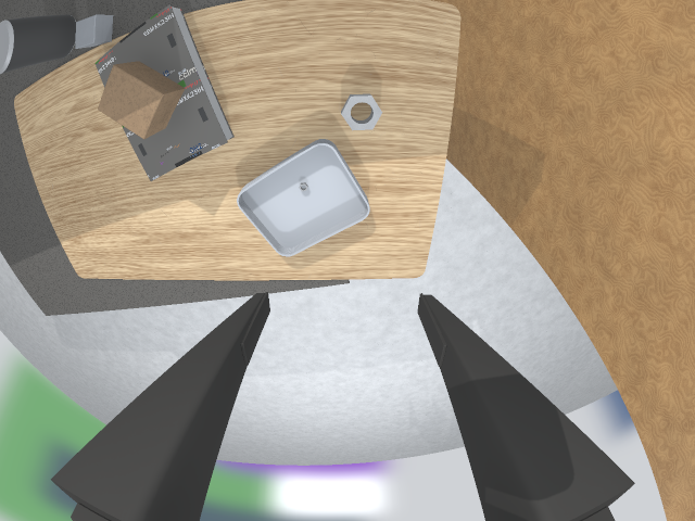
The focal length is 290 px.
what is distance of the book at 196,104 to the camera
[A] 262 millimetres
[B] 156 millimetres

A

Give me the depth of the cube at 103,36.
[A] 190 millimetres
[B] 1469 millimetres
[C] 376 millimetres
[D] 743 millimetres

A

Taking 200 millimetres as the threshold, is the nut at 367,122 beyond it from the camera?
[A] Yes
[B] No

A

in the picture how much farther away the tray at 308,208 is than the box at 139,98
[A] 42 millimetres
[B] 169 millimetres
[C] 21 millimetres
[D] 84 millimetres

B

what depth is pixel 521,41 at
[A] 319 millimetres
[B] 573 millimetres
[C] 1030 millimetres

A

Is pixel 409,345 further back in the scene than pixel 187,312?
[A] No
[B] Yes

B

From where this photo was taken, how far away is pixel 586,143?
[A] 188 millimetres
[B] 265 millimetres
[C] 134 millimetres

B

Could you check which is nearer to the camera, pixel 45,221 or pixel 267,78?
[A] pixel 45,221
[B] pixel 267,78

B

